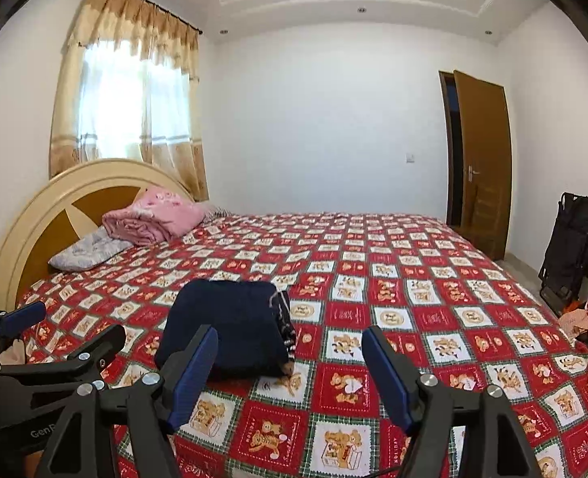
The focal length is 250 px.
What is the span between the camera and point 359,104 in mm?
2187

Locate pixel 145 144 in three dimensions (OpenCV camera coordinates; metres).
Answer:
(-1.081, -0.726, 1.502)

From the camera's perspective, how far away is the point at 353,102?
7.184 ft

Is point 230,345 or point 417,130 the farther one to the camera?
point 417,130

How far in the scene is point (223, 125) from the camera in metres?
2.357

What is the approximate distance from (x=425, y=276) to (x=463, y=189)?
6.657ft

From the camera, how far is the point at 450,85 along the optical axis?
192.7 cm

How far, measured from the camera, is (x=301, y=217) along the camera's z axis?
5.377ft

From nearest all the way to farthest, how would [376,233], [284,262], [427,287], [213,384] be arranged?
[213,384]
[427,287]
[284,262]
[376,233]

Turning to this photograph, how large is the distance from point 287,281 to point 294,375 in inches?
13.79

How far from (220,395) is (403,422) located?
32.9cm

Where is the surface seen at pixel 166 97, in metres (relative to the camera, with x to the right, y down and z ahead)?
(-1.031, -1.203, 1.620)

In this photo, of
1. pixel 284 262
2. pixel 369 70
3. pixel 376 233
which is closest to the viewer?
pixel 284 262

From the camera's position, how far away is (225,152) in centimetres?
242.0

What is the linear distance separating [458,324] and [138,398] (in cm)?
53.6

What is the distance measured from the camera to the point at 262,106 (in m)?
2.282

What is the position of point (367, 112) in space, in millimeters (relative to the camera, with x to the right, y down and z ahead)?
(738, -1281, 2199)

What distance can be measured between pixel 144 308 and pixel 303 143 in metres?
2.180

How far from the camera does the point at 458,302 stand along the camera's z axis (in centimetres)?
48.2

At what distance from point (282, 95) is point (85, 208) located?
2.055 m

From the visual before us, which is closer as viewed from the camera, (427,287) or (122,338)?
(122,338)

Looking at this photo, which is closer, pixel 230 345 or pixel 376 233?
pixel 230 345

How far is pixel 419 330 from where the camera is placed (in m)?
0.415
